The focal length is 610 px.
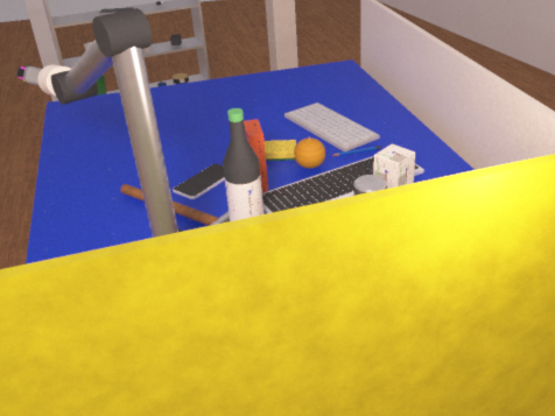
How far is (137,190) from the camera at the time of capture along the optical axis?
1539 millimetres

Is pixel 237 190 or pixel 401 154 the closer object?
pixel 237 190

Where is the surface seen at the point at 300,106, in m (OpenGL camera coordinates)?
(0.073, 0.330, -1.963)

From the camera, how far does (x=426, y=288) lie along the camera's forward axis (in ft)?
3.318

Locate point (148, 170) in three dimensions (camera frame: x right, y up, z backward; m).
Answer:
(-0.216, 0.064, -1.050)

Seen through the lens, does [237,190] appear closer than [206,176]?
Yes

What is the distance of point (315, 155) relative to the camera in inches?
62.04

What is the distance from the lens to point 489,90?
148.5 cm

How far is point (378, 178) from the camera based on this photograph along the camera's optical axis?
1346mm

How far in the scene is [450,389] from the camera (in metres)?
1.180

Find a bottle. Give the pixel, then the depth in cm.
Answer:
(241, 173), 127.2 cm

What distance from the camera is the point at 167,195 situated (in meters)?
1.090

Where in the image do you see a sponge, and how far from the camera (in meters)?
(280, 150), 1.663 meters

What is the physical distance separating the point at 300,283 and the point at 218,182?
70.4 centimetres

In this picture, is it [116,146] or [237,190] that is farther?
[116,146]

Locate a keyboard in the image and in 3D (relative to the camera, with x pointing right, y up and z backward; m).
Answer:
(331,126), at (0.161, 0.243, -1.790)

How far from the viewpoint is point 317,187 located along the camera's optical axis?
1.511 meters

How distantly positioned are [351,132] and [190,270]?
99.7 centimetres

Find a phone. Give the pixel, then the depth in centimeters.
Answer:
[201, 182], 158.5 centimeters

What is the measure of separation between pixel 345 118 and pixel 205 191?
20.79 inches

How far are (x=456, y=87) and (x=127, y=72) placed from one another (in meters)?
1.009
